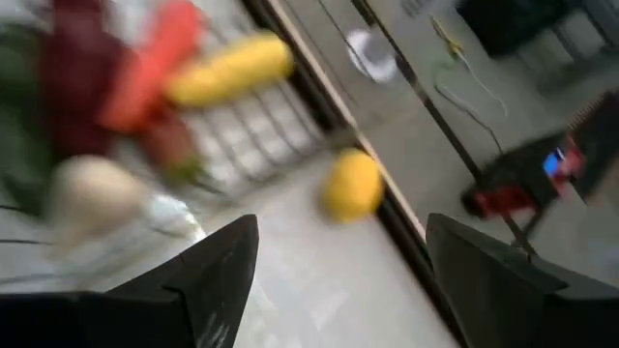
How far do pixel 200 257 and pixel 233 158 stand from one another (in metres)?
0.231

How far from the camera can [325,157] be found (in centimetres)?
33.9

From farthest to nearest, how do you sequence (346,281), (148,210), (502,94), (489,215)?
(502,94) → (489,215) → (346,281) → (148,210)

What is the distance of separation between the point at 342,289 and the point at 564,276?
255 mm

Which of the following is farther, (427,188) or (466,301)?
(427,188)

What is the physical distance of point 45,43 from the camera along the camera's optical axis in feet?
0.699

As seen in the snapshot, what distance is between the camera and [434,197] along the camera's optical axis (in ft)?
5.107

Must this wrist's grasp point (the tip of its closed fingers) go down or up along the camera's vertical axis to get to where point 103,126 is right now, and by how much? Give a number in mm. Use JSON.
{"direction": "up", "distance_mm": 54}

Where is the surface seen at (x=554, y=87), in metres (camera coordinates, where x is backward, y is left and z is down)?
(-2.373, -1.835, -0.673)

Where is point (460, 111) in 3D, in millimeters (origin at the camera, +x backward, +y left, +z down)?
(-1890, -887, -387)

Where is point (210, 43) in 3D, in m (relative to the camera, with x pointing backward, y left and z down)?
(-0.325, 0.107, -0.138)

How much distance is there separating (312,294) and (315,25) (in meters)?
1.597

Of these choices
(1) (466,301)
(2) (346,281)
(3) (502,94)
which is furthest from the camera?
(3) (502,94)

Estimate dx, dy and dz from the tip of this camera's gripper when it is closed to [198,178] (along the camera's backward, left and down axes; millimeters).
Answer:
(-138, 101, -16)

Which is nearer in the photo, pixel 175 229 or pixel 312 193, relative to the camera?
pixel 175 229

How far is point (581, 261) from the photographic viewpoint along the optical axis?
1899 mm

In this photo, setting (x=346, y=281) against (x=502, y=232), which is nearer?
(x=346, y=281)

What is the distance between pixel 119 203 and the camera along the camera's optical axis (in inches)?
8.37

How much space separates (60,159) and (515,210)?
1.649 metres

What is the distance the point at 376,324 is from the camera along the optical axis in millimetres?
304

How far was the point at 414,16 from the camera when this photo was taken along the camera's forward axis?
1359 millimetres

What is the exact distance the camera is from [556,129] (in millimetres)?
2310

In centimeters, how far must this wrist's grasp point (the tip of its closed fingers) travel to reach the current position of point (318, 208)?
20.9

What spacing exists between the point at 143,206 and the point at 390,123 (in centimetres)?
148.2

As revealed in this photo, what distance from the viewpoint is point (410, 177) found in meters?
1.534

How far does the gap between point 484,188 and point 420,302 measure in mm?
1424

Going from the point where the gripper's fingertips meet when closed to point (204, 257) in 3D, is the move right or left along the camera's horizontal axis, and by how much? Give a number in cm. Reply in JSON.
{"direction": "left", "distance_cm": 3.6}
